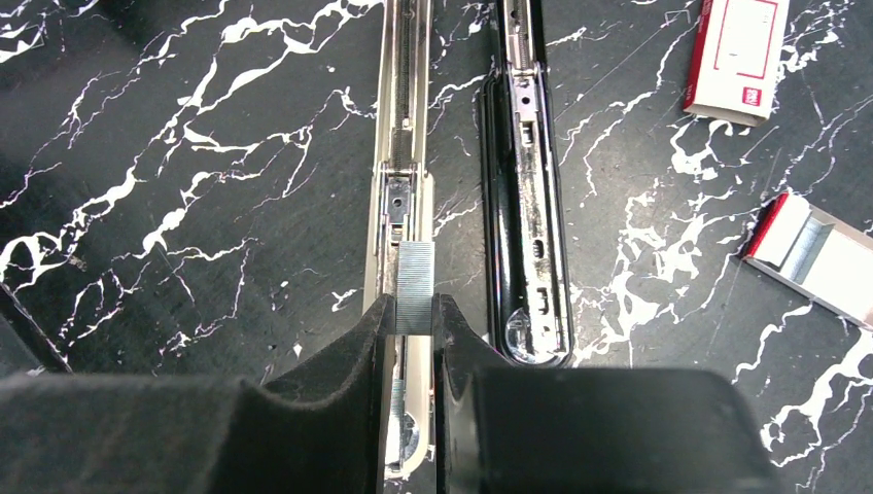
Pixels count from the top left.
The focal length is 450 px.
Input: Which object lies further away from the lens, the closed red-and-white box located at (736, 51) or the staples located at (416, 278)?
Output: That's the closed red-and-white box.
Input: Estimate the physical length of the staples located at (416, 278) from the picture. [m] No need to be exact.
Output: close to 0.03 m
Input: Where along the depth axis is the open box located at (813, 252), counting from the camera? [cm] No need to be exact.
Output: Looks like 22 cm.
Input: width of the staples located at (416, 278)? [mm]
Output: I'd put it at 13 mm.
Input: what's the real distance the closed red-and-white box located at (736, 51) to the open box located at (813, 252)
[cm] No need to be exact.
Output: Approximately 11 cm.
